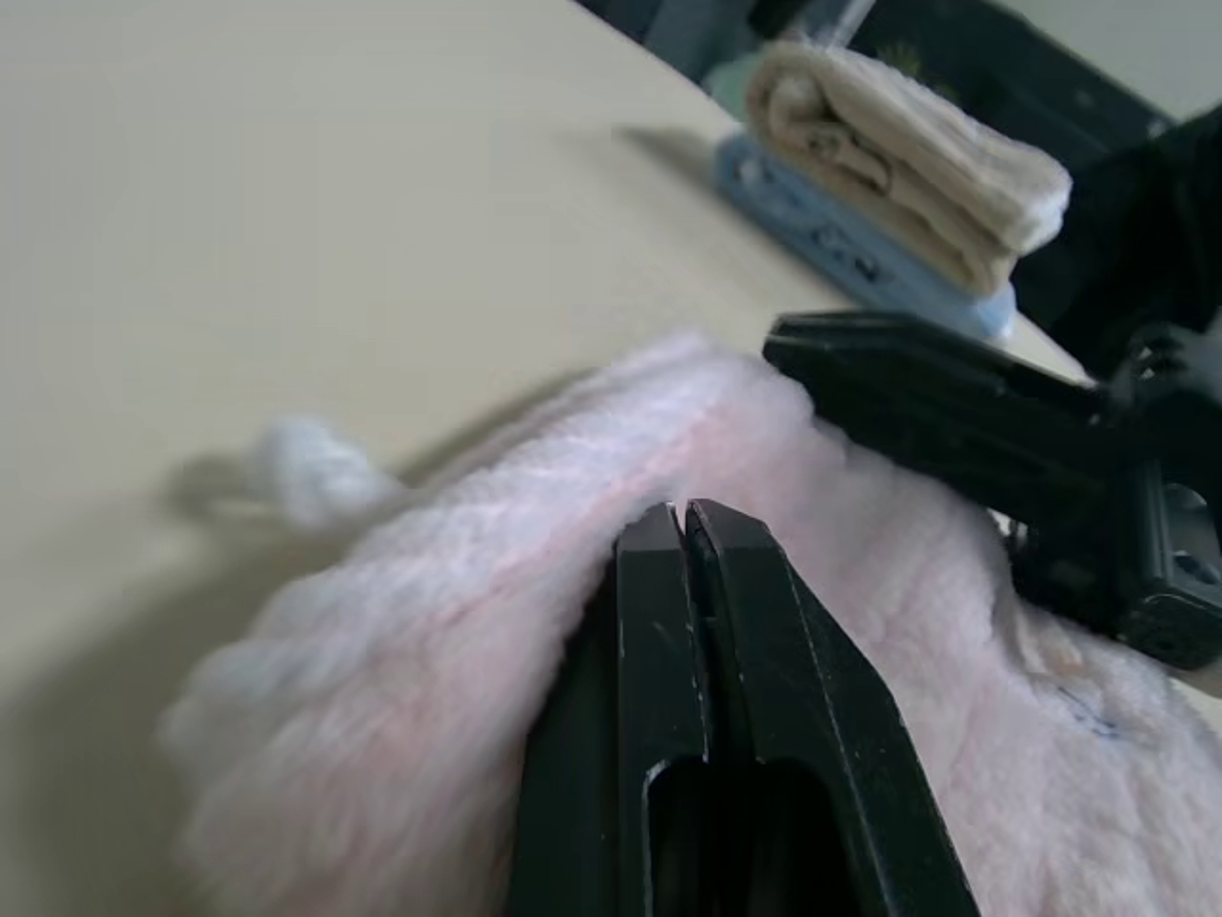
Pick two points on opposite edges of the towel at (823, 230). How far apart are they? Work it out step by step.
Real size ≈ 16.7 cm
Edge pixels: (714, 169), (1007, 335)
Size in the image = √((1007 − 714)² + (335 − 169)²) = 337 px
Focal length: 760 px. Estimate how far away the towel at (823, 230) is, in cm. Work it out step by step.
Depth = focal length × real size / size in the image = 760 × 16.7 / 337 = 37.7 cm
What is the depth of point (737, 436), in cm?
12.1
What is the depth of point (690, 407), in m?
0.116
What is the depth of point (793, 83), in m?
0.355
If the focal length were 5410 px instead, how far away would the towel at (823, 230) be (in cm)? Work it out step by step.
Depth = focal length × real size / size in the image = 5410 × 16.7 / 337 = 268.1 cm
